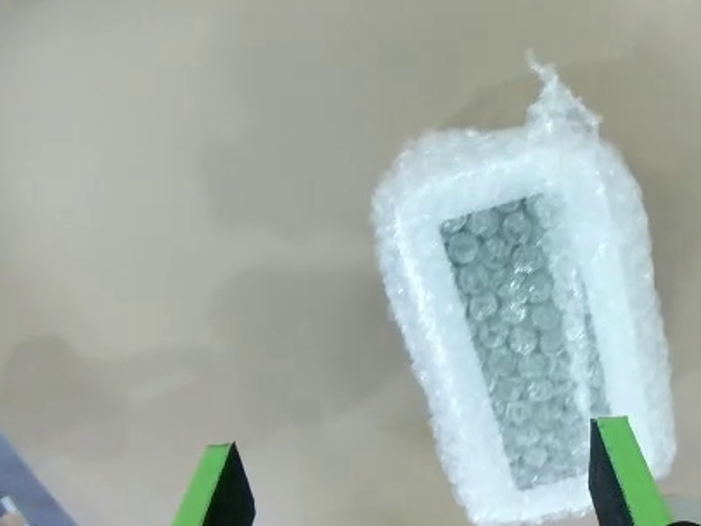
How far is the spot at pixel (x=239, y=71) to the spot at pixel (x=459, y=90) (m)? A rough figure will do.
About 0.09 meters, straight-line.
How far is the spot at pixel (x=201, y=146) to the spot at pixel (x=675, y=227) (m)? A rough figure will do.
About 0.20 meters, straight-line.
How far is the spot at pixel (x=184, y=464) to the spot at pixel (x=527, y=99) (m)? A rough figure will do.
About 0.28 meters, straight-line.
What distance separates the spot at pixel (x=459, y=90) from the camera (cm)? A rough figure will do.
Around 22 centimeters.
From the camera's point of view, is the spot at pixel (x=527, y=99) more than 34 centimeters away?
No.
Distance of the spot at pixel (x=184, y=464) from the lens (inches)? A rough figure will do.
Around 14 inches.
